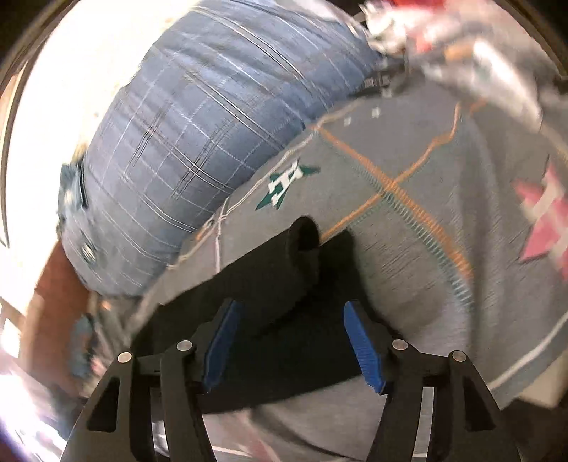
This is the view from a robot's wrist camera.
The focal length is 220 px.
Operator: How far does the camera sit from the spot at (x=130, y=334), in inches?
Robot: 20.9 inches.
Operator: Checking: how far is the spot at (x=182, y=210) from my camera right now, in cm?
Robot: 48.6 centimetres.
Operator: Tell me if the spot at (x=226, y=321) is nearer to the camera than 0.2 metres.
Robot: Yes.
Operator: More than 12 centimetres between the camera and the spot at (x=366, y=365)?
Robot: No.
